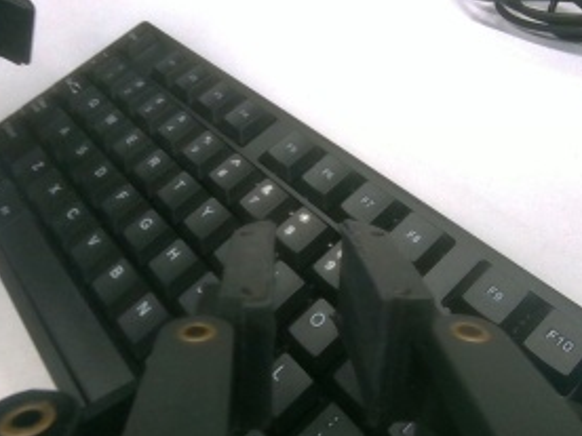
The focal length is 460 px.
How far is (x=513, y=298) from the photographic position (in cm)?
12.8

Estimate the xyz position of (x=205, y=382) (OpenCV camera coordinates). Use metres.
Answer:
(-0.011, 0.021, 0.058)

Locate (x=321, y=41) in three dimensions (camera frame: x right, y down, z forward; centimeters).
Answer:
(1.6, -9.3, 24.3)

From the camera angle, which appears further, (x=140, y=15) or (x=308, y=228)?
(x=140, y=15)

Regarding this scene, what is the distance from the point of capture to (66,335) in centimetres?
14.9

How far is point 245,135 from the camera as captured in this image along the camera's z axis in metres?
0.183

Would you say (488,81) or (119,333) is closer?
(119,333)

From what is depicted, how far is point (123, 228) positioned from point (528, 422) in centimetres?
14.8

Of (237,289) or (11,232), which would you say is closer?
(237,289)

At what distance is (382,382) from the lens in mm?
76

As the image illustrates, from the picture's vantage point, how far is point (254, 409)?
0.075 m

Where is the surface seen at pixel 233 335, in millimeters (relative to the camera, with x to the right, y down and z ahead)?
(-9, 18, 67)

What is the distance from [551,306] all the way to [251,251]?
0.088 metres

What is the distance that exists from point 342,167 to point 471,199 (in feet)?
0.170

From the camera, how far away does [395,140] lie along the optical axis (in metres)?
0.197

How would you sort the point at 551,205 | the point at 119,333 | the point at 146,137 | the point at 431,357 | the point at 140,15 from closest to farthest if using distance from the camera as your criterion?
the point at 431,357, the point at 119,333, the point at 551,205, the point at 146,137, the point at 140,15

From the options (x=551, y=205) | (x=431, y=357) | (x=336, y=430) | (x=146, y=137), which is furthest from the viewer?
(x=146, y=137)

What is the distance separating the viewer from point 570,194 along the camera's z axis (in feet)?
0.556

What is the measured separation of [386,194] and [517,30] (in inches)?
5.11

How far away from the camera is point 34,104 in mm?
221

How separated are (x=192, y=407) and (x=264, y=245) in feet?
0.141

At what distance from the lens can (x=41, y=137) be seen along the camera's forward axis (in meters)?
0.207

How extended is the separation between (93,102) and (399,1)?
0.168 m
